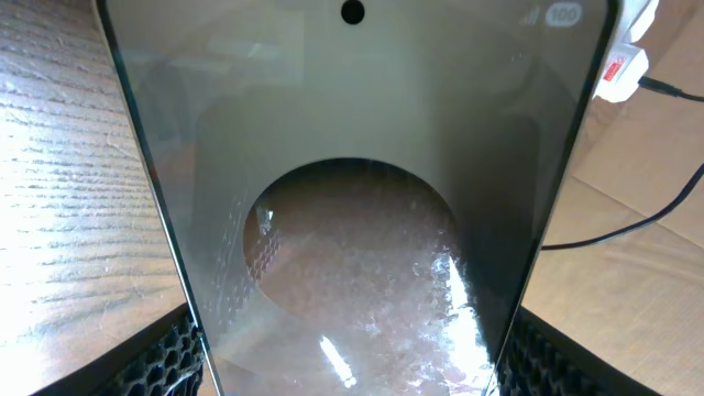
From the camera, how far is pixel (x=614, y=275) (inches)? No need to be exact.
29 in
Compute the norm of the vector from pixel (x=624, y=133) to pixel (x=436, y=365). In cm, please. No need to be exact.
84 cm
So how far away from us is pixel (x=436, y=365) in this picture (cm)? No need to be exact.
10 cm
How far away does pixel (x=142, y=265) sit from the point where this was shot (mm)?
168 mm
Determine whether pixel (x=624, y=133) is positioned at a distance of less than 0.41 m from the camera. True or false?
false
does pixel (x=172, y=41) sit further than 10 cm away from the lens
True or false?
false
